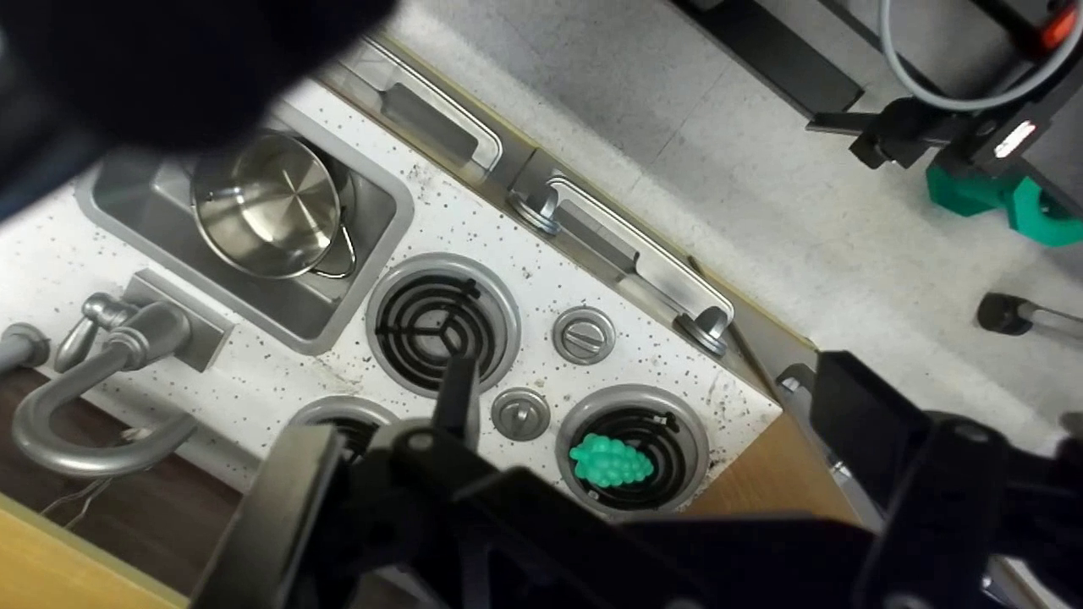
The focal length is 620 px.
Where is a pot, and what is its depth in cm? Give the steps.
Pixel: (267, 206)
Edge pixels: (203, 237), (333, 181)
Size in the image = √((333 - 203)² + (237 - 181)²) = 142 px
Physical size ≈ 12.8 cm
Distance = focal length · physical size / size in the image = 620 · 12.8 / 142 = 55.9 cm
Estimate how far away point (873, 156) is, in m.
0.390
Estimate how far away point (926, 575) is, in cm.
7.1
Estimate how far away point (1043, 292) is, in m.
1.074
